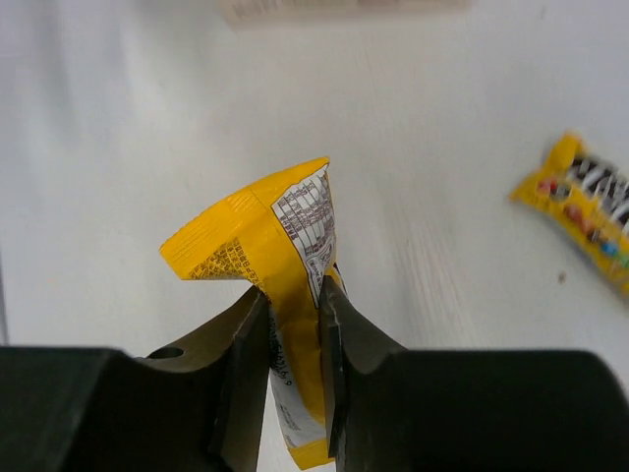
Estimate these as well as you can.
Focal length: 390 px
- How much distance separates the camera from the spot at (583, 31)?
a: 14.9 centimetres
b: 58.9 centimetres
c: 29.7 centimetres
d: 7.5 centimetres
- c
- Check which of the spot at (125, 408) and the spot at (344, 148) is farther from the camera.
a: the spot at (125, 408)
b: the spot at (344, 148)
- b
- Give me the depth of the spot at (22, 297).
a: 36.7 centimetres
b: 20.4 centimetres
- a
